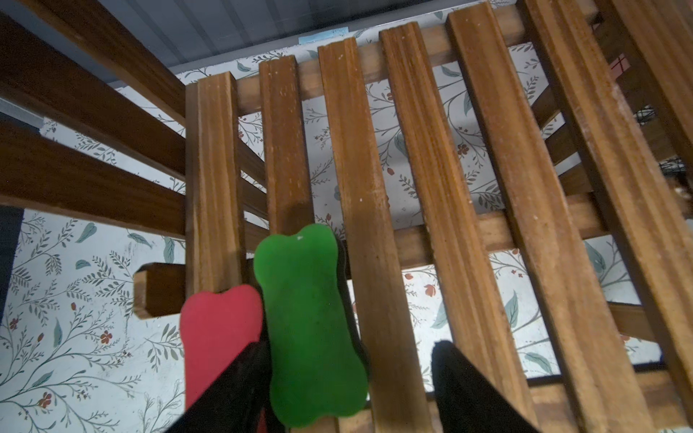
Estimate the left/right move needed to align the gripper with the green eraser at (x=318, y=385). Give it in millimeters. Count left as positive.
11

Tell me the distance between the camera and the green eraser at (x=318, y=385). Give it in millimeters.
94

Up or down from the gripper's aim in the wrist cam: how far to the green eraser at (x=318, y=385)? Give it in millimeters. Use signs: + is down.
9

